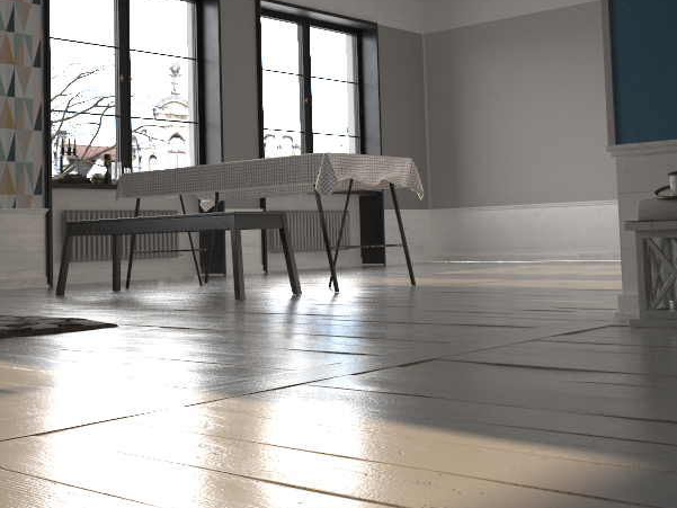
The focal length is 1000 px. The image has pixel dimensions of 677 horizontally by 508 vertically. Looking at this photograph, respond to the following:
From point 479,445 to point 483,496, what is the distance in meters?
0.28

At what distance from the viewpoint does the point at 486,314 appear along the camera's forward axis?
3.75 m

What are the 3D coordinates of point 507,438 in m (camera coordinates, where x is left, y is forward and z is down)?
(-0.25, 1.50, 0.27)

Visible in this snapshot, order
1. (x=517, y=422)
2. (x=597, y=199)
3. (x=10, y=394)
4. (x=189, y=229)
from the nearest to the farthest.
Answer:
(x=517, y=422) → (x=10, y=394) → (x=189, y=229) → (x=597, y=199)

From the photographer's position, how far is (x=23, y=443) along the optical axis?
157 cm

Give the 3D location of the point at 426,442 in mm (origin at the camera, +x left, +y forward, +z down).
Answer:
(-128, 1483, 273)

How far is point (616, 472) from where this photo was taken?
1.26 m

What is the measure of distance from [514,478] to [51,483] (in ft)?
1.92

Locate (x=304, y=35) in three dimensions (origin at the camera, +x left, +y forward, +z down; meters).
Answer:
(0.35, 10.13, -2.25)

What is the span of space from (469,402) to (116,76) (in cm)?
713

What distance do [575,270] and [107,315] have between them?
4316mm

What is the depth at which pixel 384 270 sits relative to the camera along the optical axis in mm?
8887

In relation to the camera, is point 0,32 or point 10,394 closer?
point 10,394

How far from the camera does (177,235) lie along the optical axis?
8.83 m

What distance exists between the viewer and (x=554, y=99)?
1028cm

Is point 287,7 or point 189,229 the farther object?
point 287,7

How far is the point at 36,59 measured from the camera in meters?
7.55

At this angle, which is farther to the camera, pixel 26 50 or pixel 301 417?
pixel 26 50

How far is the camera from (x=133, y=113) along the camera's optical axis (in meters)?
46.3

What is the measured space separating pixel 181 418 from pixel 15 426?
277mm

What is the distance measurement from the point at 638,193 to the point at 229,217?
95.0 inches

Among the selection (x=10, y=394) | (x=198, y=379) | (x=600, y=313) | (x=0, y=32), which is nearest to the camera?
(x=10, y=394)

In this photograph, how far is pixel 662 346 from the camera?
8.44ft
